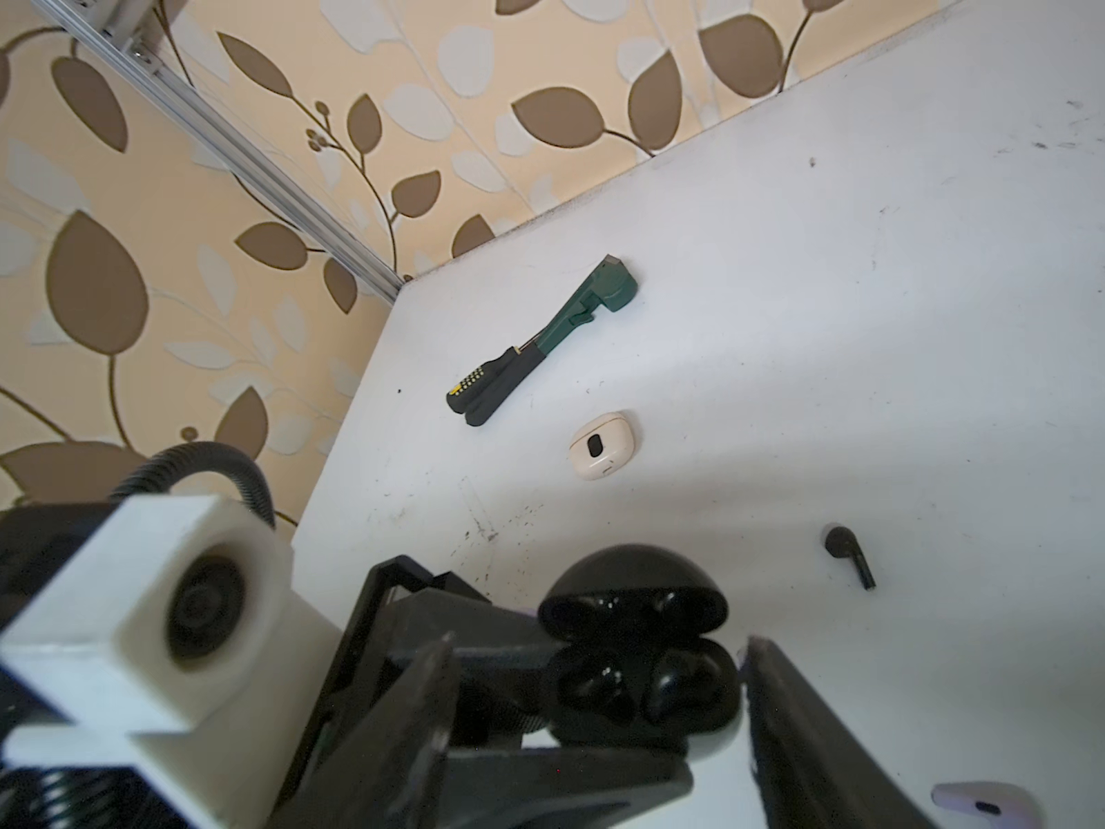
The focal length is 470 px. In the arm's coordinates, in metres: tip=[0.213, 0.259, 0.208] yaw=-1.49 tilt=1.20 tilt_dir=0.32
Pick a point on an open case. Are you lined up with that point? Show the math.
Open case: at (630, 581)
Spot straight below the gripper: (643, 683)
Error right in the image ≈ 0.003 m
Error up in the image ≈ 0.020 m
Image right, in the arm's axes = (cos(yaw), sin(yaw)) = (cos(-1.49), sin(-1.49)) = (0.081, -0.997)
Image up, in the arm's axes = (-sin(yaw), cos(yaw)) = (0.997, 0.081)
Move = error right * image right + error up * image up = 0.003 * (0.081, -0.997) + 0.020 * (0.997, 0.081) = (0.020, -0.001) m
Target = tip + move = (0.213, 0.259) + (0.020, -0.001) = (0.233, 0.258) m
Distance to move = sqrt(0.020^2 + (-0.001)^2) = 0.02002 m
Lined up (within 0.02 m)? 0.02002 >= 0.02, so no
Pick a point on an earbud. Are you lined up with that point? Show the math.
Earbud: at (847, 555)
Spot straight below the gripper: (643, 683)
Error right in the image ≈ 0.044 m
Error up in the image ≈ 0.076 m
Image right, in the arm's axes = (cos(yaw), sin(yaw)) = (cos(-1.49), sin(-1.49)) = (0.081, -0.997)
Image up, in the arm's axes = (-sin(yaw), cos(yaw)) = (0.997, 0.081)
Move = error right * image right + error up * image up = 0.044 * (0.081, -0.997) + 0.076 * (0.997, 0.081) = (0.079, -0.038) m
Target = tip + move = (0.213, 0.259) + (0.079, -0.038) = (0.292, 0.221) m
Distance to move = sqrt(0.079^2 + (-0.038)^2) = 0.088 m
Lined up (within 0.02 m)? 0.088 >= 0.02, so no
